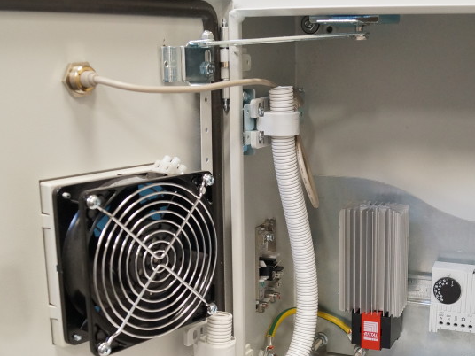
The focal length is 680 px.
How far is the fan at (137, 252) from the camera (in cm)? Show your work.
Opposite edges: (129, 175), (128, 347)
Physical size ≈ 13.0 cm
Size in the image = √((129 - 128)² + (347 - 175)²) = 172 px
Depth = focal length × physical size / size in the image = 680 × 13.0 / 172 = 51.4 cm
